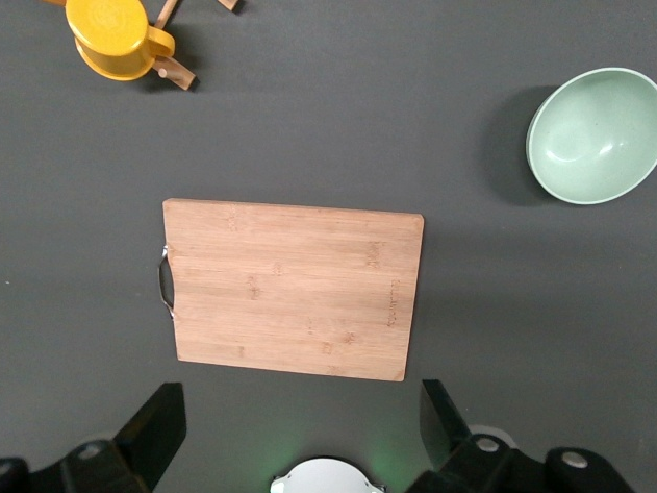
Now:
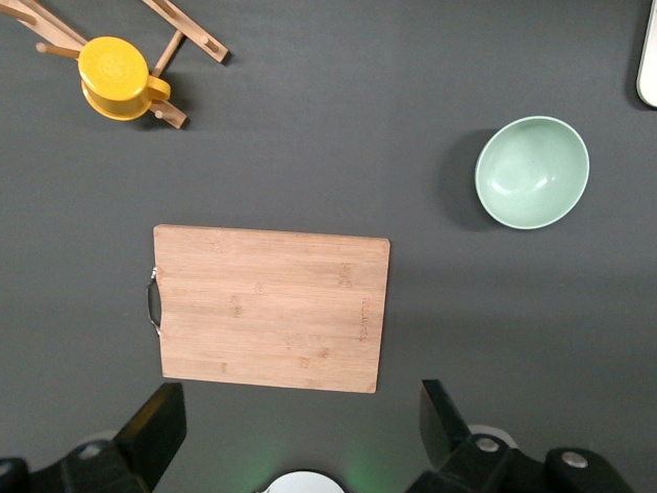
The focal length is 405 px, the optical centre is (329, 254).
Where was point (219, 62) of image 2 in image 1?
[230, 10]
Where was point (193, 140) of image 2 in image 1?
[203, 103]
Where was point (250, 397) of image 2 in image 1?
[269, 382]
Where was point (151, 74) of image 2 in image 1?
[153, 25]
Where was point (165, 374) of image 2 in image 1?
[180, 357]
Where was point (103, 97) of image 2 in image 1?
[98, 52]
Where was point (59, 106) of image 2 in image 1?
[55, 66]
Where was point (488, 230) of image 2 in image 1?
[539, 205]
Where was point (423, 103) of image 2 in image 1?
[467, 56]
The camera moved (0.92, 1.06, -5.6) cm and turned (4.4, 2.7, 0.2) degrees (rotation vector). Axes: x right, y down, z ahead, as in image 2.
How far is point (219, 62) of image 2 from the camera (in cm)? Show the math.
Same point in image 1: (230, 10)
Lens distortion: small
With the camera's turn undone = (230, 10) rotated by (-4.4, -2.7, -0.2) degrees = (213, 48)
Shift in y = 48 - 62 = -14 px
Pixels from centre = 48 - 254 = -206 px
Depth = (focal length · move down - pixels from centre · move ahead) / shift = (405 · 1.06 - (-206) · (-5.6)) / (-14) = (429.3 - 1153.6) / (-14) = -724.3 / (-14) = 51.7 cm
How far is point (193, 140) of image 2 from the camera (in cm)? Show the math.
Same point in image 1: (203, 103)
Lens distortion: small
With the camera's turn undone = (203, 103) rotated by (-4.4, -2.7, -0.2) degrees = (185, 136)
Shift in x = 185 - 193 = -8 px, too small to triangulate
Depth ≈ 54.1 cm
